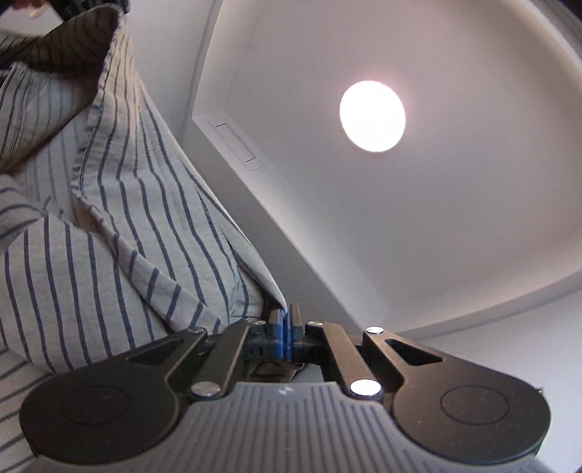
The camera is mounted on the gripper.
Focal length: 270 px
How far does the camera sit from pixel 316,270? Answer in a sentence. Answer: Relative to the camera, pixel 316,270 sits at a depth of 7.0 ft.
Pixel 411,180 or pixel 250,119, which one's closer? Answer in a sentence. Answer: The nearer to the camera, of pixel 250,119 and pixel 411,180, is pixel 411,180.
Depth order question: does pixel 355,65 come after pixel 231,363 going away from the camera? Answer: yep
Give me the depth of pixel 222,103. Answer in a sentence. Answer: Along the camera's viewing axis, pixel 222,103 is 8.1 ft out.
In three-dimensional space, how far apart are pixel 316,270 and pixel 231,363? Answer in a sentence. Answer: The direct distance between pixel 316,270 and pixel 231,363 works out to 6.9 ft.
